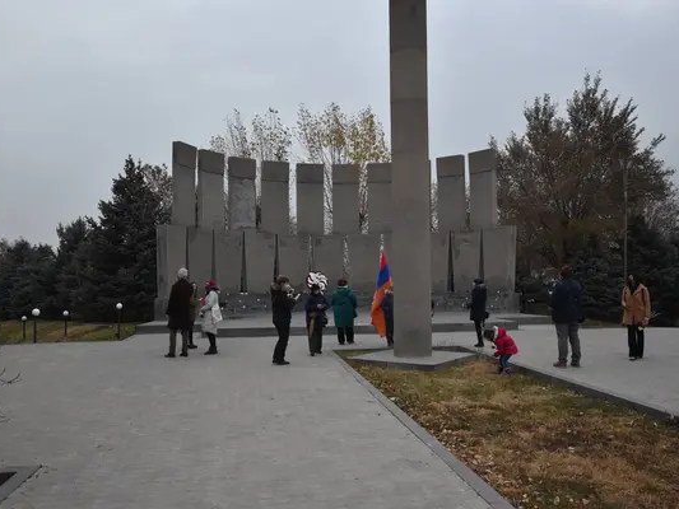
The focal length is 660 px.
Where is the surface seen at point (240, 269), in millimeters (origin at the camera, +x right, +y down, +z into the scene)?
(-4009, 591, 26662)

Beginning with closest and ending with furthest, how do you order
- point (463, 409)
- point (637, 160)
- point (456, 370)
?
point (463, 409) < point (456, 370) < point (637, 160)

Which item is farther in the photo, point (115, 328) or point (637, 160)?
point (637, 160)

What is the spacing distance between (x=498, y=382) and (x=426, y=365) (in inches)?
65.1

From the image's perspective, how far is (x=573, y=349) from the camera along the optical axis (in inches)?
477

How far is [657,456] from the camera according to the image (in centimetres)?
652

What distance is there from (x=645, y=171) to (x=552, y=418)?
33.1 meters

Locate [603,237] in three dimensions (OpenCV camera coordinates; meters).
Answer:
(14.76, -0.96, 36.69)

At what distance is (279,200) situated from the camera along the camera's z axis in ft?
90.9

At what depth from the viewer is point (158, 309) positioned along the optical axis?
24.0 m

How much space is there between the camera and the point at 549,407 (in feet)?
28.9

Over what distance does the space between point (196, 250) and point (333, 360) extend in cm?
1314

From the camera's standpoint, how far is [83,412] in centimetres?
868

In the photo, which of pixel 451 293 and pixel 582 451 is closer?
pixel 582 451

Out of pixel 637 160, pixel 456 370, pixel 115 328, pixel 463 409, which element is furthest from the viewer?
pixel 637 160

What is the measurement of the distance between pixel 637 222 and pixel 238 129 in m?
24.2

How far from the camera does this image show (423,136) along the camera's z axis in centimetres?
1305

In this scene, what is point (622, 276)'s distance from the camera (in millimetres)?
32140

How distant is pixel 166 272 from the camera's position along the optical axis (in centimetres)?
2425

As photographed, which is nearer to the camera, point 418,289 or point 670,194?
point 418,289

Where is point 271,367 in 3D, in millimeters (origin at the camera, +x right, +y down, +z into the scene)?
(-1309, 2187, 12807)

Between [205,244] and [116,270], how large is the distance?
371 inches

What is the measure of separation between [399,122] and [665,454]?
27.1 ft
